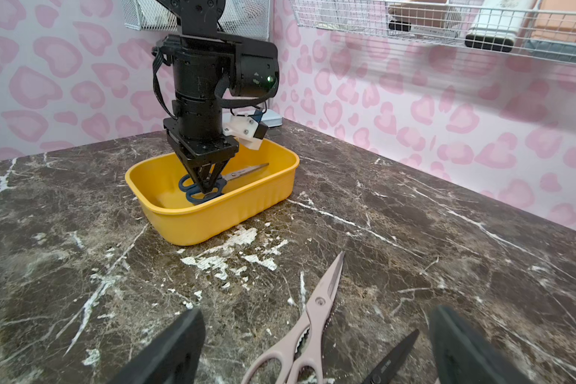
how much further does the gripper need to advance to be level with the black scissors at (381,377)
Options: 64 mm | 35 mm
64 mm
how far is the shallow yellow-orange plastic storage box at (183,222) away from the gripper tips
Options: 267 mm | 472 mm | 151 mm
267 mm
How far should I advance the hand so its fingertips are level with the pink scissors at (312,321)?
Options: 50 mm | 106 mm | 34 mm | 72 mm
106 mm
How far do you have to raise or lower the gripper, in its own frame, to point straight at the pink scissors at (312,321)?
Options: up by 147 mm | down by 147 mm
down by 147 mm
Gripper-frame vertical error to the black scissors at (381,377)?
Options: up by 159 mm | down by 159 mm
down by 159 mm
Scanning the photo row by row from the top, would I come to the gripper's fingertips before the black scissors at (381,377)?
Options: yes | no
yes
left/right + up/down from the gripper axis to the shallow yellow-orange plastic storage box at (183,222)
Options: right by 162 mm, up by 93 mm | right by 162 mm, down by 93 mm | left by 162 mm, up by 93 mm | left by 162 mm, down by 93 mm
left by 162 mm, down by 93 mm
